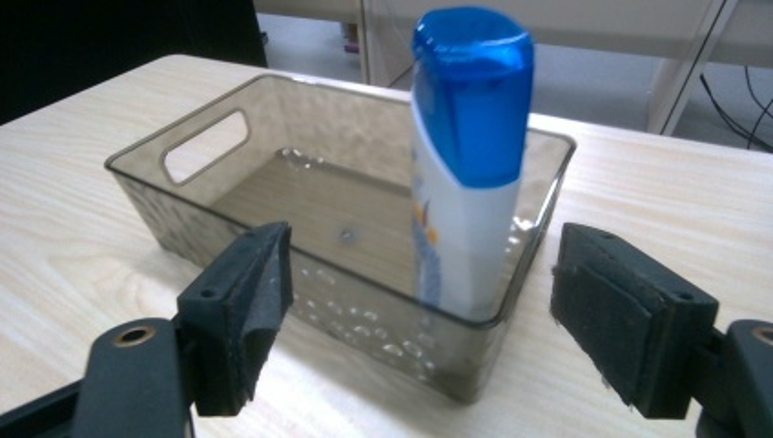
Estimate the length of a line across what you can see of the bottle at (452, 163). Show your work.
Real size ≈ 3.7 cm
Edges: (414, 163), (522, 163)
Size in the image = 522 − 414 = 108 px
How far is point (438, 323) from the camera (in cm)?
16.0
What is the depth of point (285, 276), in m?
0.096
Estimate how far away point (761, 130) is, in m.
1.511
